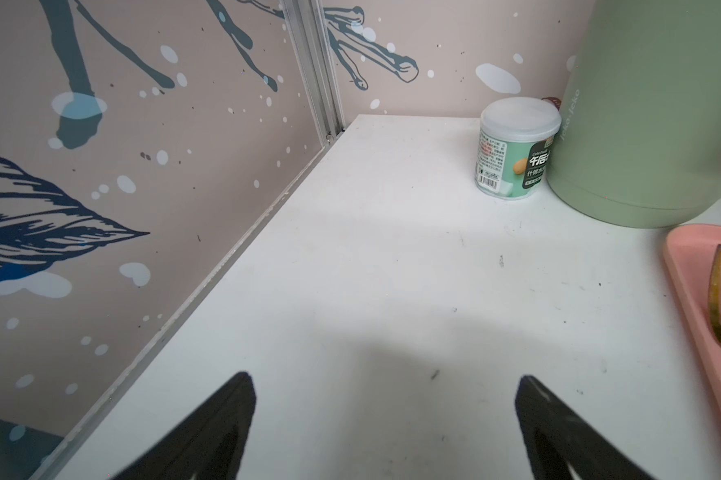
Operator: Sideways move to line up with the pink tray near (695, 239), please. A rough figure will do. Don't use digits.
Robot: Right twenty-four centimetres
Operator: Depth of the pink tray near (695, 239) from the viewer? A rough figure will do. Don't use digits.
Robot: Twenty-one centimetres
